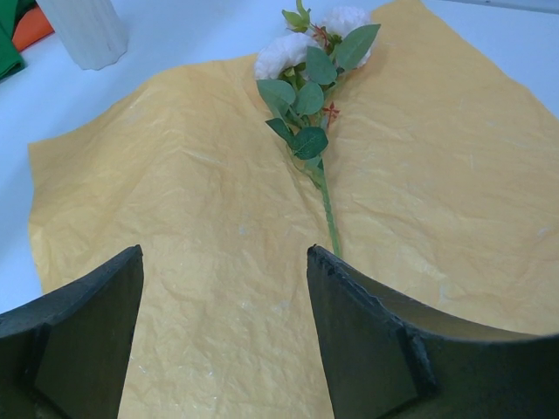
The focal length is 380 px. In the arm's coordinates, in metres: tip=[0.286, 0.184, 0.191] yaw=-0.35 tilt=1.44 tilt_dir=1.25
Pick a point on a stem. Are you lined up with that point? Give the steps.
Stem: at (323, 178)
Where the gripper would land, going straight down: (263, 346)
Error right in the image ≈ 0.064 m
Error up in the image ≈ 0.144 m
Image right, in the arm's axes = (cos(yaw), sin(yaw)) = (cos(-0.35), sin(-0.35)) = (0.939, -0.343)
Image up, in the arm's axes = (-sin(yaw), cos(yaw)) = (0.343, 0.939)
Move = error right × image right + error up × image up = 0.064 × (0.939, -0.343) + 0.144 × (0.343, 0.939) = (0.109, 0.113) m
Goal = tip + move = (0.286, 0.184) + (0.109, 0.113) = (0.395, 0.297) m
Length of the move = √(0.109² + 0.113²) = 0.157 m
Lined up (within 0.02 m)? 0.157 ≥ 0.02, so no
